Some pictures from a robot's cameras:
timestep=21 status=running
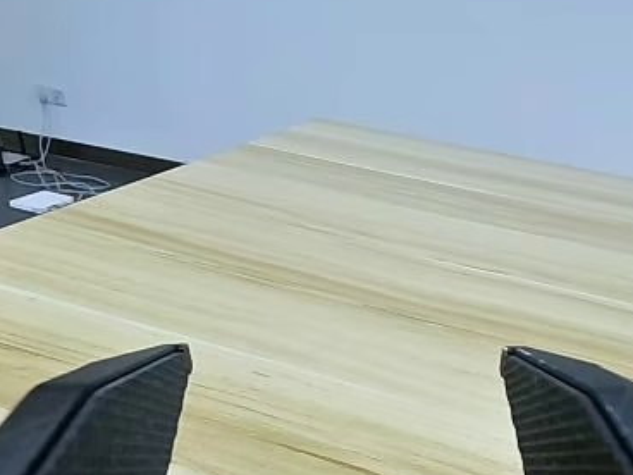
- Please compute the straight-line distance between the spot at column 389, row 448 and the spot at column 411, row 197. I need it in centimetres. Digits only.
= 38.4
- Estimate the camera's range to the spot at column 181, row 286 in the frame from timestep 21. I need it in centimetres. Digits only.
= 34.5
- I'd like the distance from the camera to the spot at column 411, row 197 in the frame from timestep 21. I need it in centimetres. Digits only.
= 57.1
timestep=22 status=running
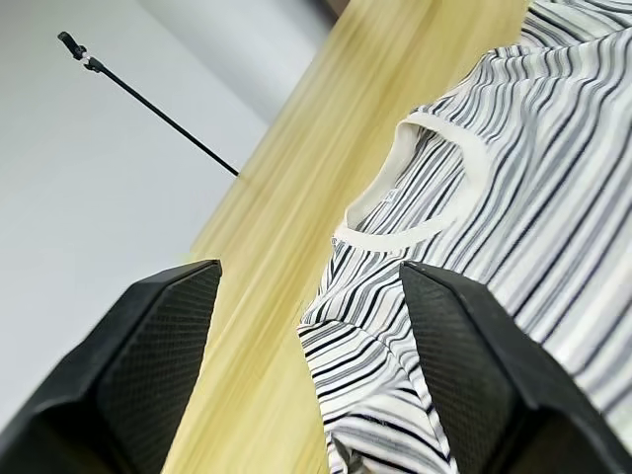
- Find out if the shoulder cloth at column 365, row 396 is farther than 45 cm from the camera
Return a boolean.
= False
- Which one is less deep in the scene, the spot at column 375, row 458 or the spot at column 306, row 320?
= spot at column 375, row 458
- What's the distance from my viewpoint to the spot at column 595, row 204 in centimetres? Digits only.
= 15.8
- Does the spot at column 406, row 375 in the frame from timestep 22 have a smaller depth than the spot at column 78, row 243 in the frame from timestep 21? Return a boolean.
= True
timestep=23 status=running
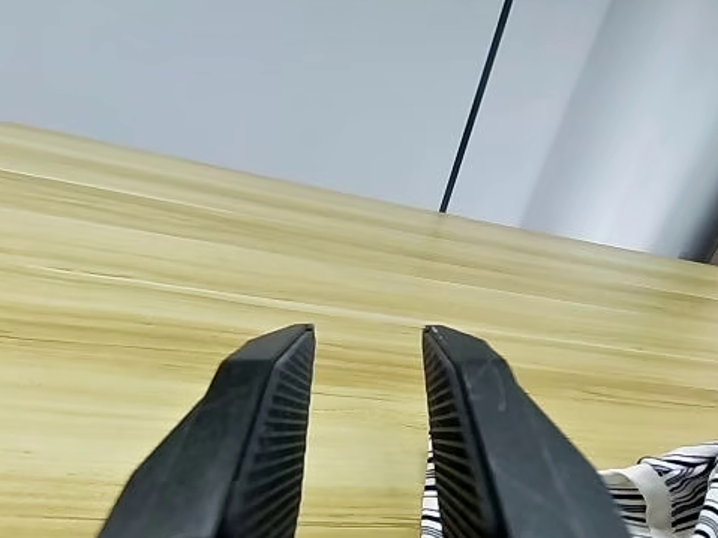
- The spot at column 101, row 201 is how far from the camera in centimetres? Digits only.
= 57.3
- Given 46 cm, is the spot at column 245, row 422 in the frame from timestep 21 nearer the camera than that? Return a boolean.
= True
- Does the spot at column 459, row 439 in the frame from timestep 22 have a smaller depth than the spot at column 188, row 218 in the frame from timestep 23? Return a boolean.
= True
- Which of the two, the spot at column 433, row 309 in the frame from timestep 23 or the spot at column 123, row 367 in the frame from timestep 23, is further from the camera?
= spot at column 433, row 309 in the frame from timestep 23
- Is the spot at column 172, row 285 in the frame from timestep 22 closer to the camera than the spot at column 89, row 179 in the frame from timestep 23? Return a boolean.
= True
